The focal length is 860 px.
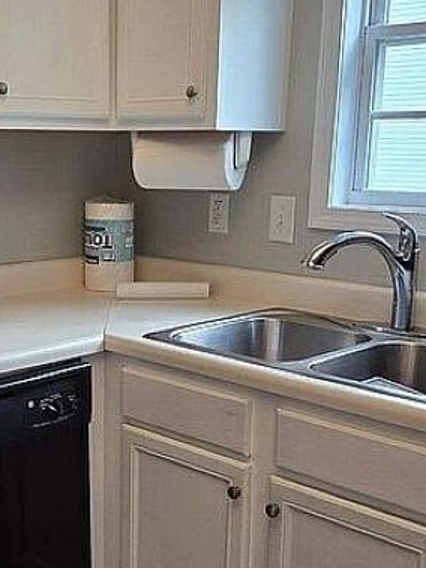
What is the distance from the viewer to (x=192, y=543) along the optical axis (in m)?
1.97

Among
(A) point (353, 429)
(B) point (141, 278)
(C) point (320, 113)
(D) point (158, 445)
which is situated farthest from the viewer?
(B) point (141, 278)

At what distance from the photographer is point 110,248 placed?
2.63 meters

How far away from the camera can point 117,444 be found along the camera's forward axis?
210 centimetres

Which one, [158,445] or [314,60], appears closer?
[158,445]

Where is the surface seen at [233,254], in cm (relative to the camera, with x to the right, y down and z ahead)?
(6, -8, 259)

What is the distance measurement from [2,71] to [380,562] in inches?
56.7

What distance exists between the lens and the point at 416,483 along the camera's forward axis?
5.12 feet

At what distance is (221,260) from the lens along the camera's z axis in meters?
2.62

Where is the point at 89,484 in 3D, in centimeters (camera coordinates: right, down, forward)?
(-31, 50, 209)

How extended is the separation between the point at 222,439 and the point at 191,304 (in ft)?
2.13

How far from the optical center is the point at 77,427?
2.03m

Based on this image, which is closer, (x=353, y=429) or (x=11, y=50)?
(x=353, y=429)

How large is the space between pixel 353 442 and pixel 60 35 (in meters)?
1.31

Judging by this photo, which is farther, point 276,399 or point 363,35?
point 363,35

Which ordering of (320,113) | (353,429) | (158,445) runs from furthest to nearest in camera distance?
(320,113), (158,445), (353,429)

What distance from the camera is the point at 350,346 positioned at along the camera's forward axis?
2068 millimetres

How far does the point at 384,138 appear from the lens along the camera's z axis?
7.75 ft

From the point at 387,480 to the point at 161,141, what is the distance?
1.27m

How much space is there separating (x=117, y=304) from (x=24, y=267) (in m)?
0.33

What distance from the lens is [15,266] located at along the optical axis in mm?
2535

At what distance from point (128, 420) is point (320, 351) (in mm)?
528

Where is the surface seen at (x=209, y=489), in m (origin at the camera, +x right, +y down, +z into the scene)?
(-0.01, 0.47, 1.92)
